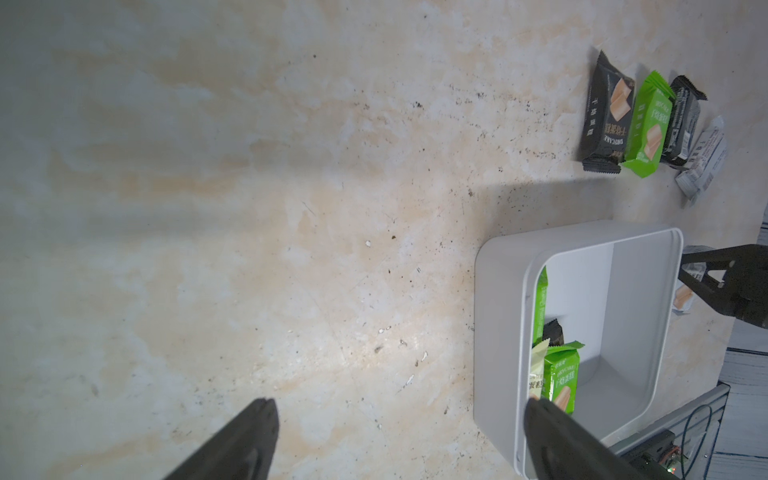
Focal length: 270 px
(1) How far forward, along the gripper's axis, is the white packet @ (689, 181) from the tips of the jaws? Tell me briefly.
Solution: Approx. 10.0 inches.
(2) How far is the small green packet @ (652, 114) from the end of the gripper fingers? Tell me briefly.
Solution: Something like 13.8 inches.
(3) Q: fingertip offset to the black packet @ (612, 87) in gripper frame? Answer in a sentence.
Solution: It needs 7.6 inches right, 3.9 inches up and 8.0 inches forward.
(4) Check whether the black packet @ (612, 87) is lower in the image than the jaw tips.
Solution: No.
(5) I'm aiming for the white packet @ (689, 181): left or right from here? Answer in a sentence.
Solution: That's right.
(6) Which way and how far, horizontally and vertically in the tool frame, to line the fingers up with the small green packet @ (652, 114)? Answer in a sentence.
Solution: The sideways and vertical offset from the gripper's axis to the small green packet @ (652, 114) is 10.1 inches right and 3.1 inches up.
